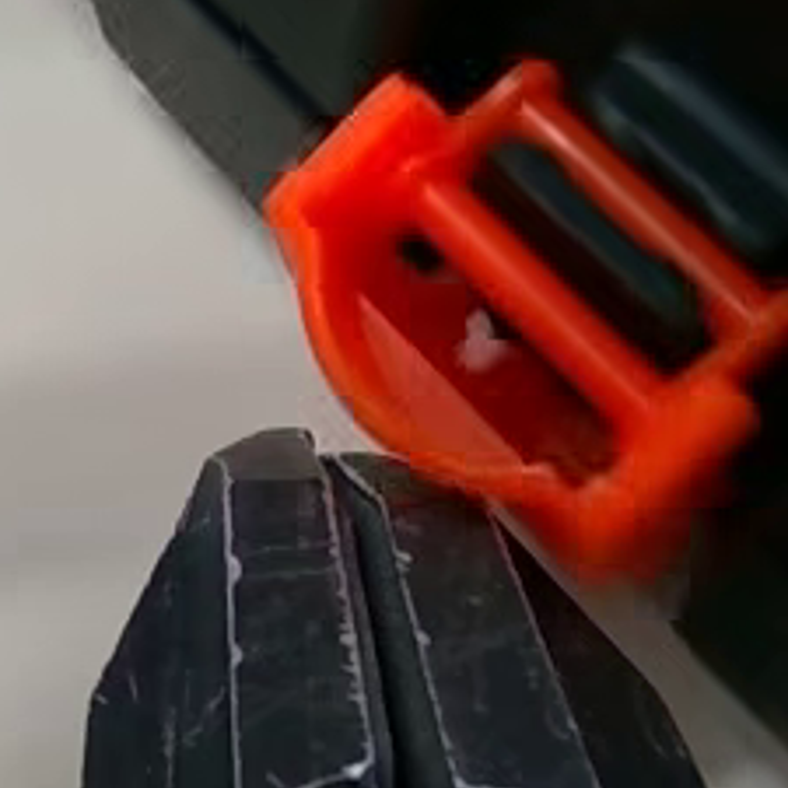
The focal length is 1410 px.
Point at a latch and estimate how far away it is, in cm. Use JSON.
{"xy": [544, 313], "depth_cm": 7.5}
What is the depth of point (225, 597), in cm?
7.3
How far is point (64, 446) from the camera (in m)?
0.12
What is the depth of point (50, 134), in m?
0.13
